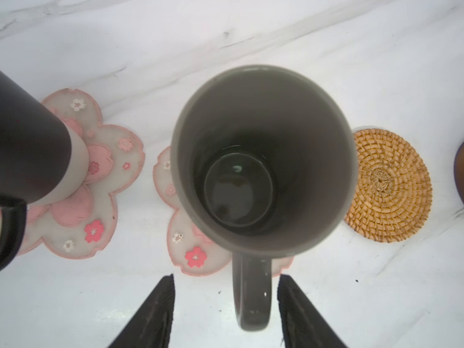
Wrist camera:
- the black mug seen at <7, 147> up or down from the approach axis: Up
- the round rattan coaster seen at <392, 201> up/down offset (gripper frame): 2.5 cm down
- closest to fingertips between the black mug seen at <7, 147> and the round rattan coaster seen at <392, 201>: The black mug
